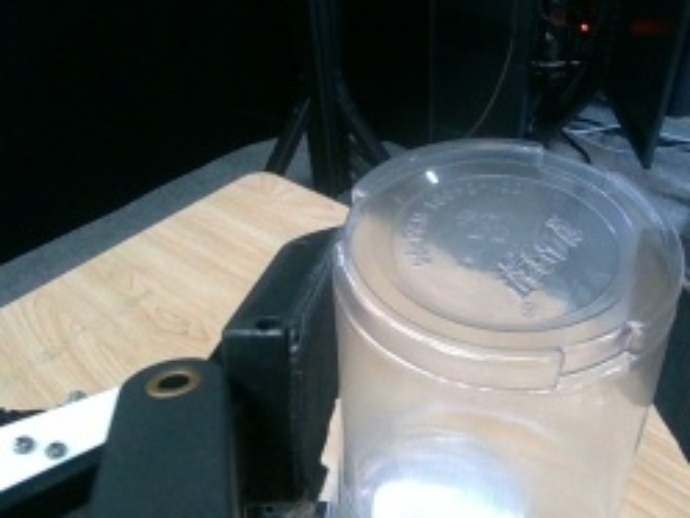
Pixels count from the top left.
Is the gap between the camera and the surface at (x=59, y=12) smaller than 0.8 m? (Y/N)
N.

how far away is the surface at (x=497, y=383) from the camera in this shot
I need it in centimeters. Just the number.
7.3

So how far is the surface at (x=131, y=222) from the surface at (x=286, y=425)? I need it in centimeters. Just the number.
146.5

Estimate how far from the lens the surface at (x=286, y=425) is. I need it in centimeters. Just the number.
7.6

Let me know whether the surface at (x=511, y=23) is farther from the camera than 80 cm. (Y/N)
Y.

